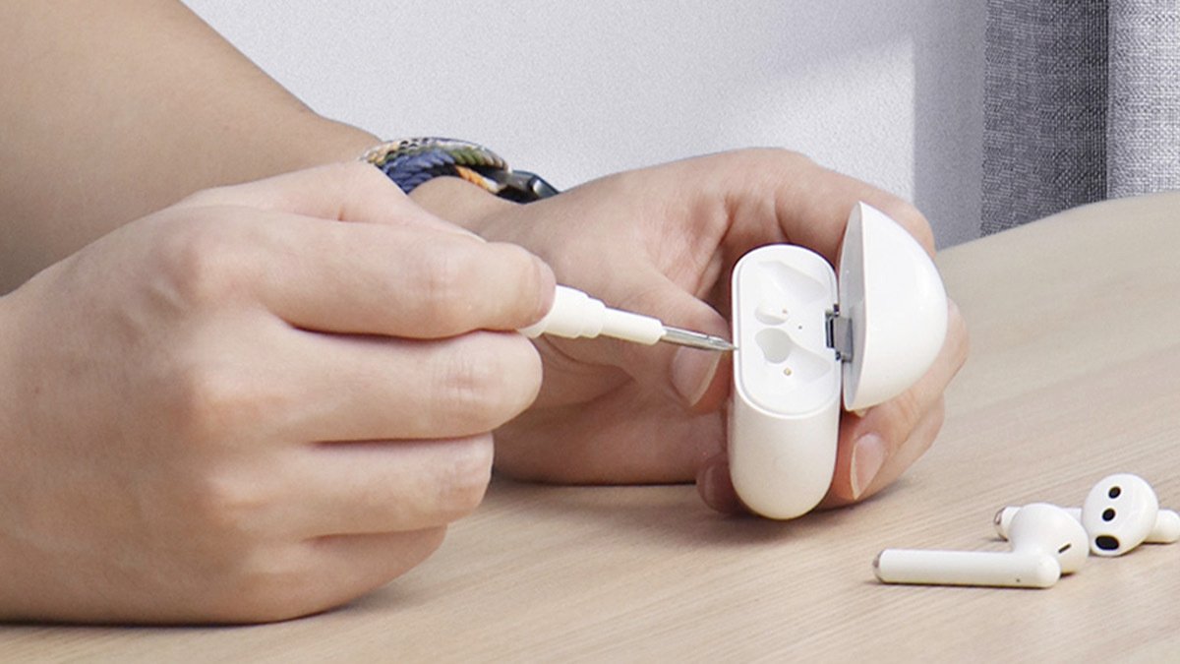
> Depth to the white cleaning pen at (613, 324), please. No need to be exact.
The camera is 49 cm from the white cleaning pen at (613, 324).
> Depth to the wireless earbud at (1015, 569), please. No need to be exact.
The camera is 45 cm from the wireless earbud at (1015, 569).
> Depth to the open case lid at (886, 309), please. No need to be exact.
The camera is 49 cm from the open case lid at (886, 309).
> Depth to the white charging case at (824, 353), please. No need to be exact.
The camera is 50 cm from the white charging case at (824, 353).
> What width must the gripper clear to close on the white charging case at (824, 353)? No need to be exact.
It measures about 4 cm.
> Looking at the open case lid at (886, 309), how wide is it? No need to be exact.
roughly 2 cm
